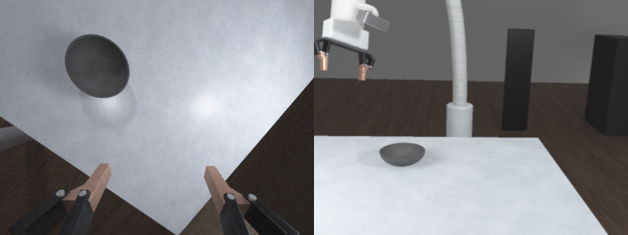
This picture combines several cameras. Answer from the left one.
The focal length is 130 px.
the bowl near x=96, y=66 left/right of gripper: Left.
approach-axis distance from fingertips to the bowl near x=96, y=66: 0.18 m.
